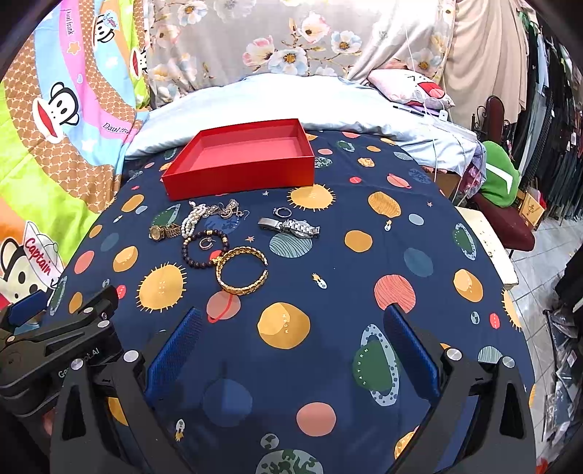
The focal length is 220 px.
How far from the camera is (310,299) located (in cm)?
21.3

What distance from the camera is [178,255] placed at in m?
0.26

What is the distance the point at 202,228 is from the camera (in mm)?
292

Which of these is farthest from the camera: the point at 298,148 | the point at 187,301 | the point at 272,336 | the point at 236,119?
the point at 236,119

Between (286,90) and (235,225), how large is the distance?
910 millimetres

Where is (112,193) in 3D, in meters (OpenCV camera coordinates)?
(-0.455, -0.132, 0.425)

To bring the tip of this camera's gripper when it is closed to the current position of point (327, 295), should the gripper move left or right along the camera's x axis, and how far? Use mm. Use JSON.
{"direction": "right", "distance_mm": 32}

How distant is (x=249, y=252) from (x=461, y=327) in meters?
0.25

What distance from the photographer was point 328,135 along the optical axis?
0.50 m

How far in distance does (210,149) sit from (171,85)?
3.215 feet

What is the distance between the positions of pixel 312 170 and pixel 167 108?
0.94m

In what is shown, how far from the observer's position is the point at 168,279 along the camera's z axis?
23.1cm

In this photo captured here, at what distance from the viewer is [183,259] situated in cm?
25.2

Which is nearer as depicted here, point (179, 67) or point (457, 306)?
point (457, 306)

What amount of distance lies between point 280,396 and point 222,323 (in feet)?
0.28

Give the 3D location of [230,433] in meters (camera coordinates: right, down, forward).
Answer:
(-0.049, 0.147, 0.126)

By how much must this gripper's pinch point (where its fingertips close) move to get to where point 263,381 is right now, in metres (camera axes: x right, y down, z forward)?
(-0.025, 0.074, 0.030)

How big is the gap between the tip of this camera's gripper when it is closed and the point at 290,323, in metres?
0.07

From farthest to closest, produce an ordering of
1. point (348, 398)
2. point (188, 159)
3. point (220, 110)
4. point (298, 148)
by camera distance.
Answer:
point (220, 110), point (298, 148), point (188, 159), point (348, 398)

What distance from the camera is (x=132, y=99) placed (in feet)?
1.96

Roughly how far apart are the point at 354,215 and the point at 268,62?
1.19 m

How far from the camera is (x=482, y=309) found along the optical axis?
18.5 cm

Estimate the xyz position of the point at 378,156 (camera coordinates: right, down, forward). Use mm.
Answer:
(184, -192, 436)

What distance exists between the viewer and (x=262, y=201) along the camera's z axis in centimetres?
32.3

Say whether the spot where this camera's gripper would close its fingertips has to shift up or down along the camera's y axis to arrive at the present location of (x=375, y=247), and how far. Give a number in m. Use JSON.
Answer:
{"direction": "up", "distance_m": 0.034}

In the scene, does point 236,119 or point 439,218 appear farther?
point 236,119

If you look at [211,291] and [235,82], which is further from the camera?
[235,82]
